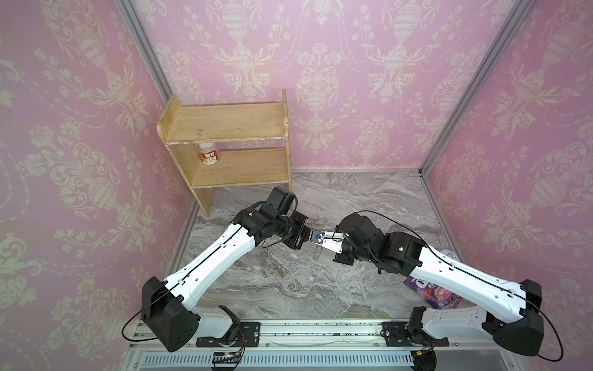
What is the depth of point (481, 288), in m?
0.420
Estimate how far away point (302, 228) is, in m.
0.648
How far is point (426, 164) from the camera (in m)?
1.216
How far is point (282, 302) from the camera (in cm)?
81.4
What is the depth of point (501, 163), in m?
0.799
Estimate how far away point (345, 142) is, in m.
1.134
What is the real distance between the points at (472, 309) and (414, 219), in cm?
55.4
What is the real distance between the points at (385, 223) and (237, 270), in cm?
66.3
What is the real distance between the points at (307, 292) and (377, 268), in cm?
28.8
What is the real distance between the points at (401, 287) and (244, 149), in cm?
93.0
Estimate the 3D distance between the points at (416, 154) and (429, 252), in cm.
86.3
